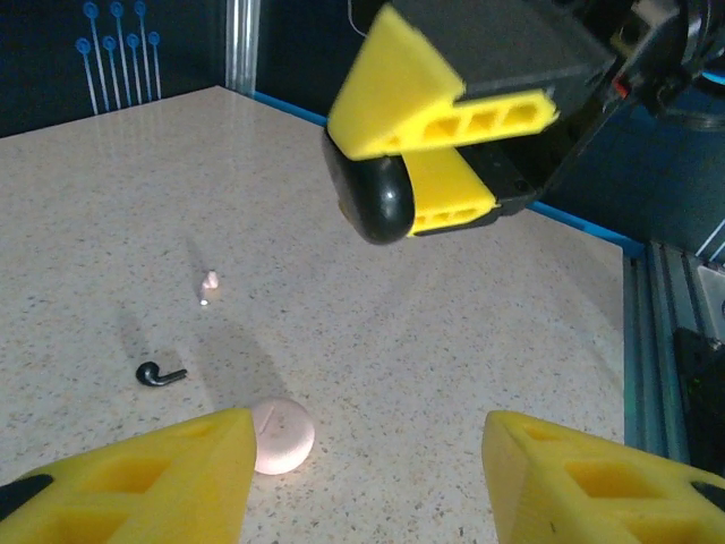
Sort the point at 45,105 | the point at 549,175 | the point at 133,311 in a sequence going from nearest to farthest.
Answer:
the point at 549,175, the point at 133,311, the point at 45,105

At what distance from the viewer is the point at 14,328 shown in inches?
12.30

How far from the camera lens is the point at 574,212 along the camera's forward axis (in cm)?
66.5

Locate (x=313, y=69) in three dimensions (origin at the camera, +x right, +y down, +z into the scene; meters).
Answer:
(-0.084, -0.343, 0.747)

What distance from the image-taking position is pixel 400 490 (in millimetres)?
277

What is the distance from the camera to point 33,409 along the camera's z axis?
0.270 metres

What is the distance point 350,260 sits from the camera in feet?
1.492

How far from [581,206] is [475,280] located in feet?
0.981

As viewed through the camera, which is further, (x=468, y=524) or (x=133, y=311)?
(x=133, y=311)

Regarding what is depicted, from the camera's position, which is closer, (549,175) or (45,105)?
(549,175)

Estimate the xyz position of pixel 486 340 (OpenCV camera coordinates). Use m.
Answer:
(0.113, 0.063, 0.401)

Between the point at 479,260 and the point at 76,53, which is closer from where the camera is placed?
the point at 479,260

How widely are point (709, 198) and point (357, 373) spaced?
550 millimetres

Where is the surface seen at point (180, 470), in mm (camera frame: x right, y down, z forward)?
(-27, 30, 66)

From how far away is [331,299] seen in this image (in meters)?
0.403

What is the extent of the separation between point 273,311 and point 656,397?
0.354m

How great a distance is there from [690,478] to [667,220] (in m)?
0.681

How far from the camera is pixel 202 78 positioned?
2.429 feet

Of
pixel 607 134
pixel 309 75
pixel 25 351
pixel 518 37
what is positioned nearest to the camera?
pixel 518 37

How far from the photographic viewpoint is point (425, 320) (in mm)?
406

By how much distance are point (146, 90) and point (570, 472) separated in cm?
74.9

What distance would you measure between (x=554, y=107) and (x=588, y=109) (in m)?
0.027

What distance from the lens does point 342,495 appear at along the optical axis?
10.52 inches
